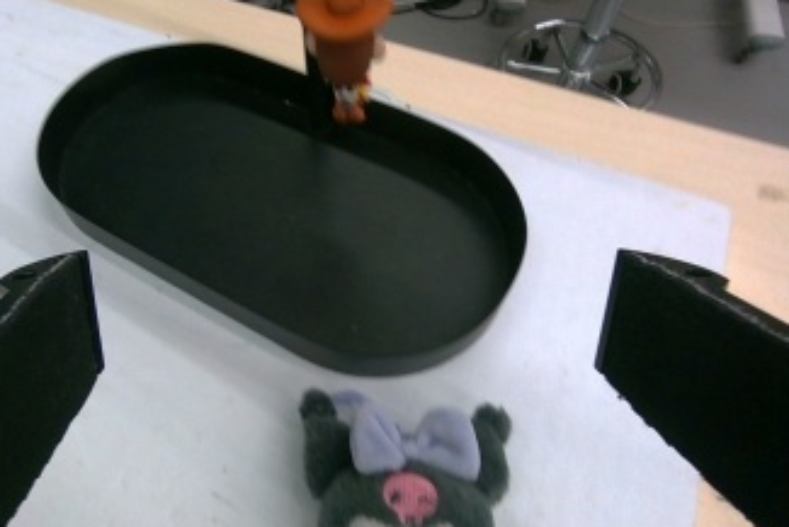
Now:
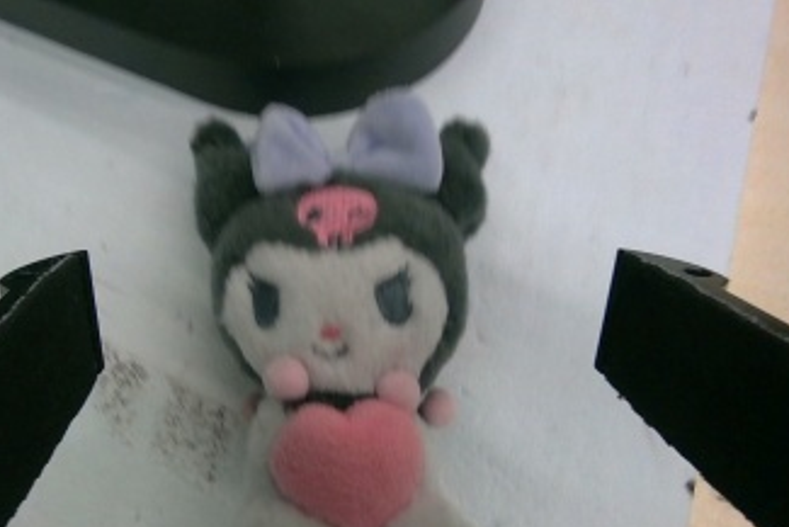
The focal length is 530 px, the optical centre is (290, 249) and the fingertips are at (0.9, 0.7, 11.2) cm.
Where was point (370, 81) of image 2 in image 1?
[425, 359]
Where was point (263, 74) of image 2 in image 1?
[347, 348]
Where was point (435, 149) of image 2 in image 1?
[475, 449]
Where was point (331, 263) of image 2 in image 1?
out of view
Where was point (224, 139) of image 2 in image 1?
[324, 409]
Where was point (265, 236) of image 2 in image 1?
[364, 512]
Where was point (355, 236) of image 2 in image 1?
[424, 520]
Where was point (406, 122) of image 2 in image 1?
[455, 431]
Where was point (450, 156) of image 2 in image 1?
[483, 441]
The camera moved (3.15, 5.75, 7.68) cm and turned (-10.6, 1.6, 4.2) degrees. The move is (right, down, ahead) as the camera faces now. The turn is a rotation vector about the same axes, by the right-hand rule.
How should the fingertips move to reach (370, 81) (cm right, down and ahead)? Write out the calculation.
Match in image 1: (425, 359)
Lens distortion: small
Corrected for the turn = (425, 359) rotated by (10.6, -1.6, -4.2) degrees = (411, 250)
Parallax in y = 250 - 81 = 169 px
Pixels from centre = 250 - 249 = 1 px
Depth = (focal length × move down - pixels from centre × move ahead) / parallax = (530 × 5.75 - 1 × 7.68) / 169 = (3047.5 - 7.68) / 169 = 3039.82 / 169 = 18.0 cm
Right of the camera = (x - centre x) × depth / focal length = (370 - 290) × 18.0 / 530 = 2.7 cm
Down from the camera = (y - centre y) × depth / focal length = (81 - 249) × 18.0 / 530 = -5.7 cm
From the fingertips = (right, down, depth) - fingertips = (2.7, -5.7, 18.0) - (0.9, 0.7, 11.2) = (1.8, -6.4, 6.8) cm
Between the fingers? no
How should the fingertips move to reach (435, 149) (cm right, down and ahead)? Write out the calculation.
Match in image 1: (475, 449)
Lens distortion: small
Corrected for the turn = (475, 449) rotated by (10.6, -1.6, -4.2) degrees = (460, 329)
Parallax in y = 329 - 149 = 180 px
Pixels from centre = 329 - 249 = 80 px
Depth = (focal length × move down - pixels from centre × move ahead) / parallax = (530 × 5.75 - 80 × 7.68) / 180 = (3047.5 - 614.4) / 180 = 2433.1 / 180 = 13.5 cm
Right of the camera = (x - centre x) × depth / focal length = (435 - 290) × 13.5 / 530 = 3.7 cm
Down from the camera = (y - centre y) × depth / focal length = (149 - 249) × 13.5 / 530 = -2.5 cm
From the fingertips = (right, down, depth) - fingertips = (3.7, -2.5, 13.5) - (0.9, 0.7, 11.2) = (2.8, -3.2, 2.3) cm
Between the fingers? no
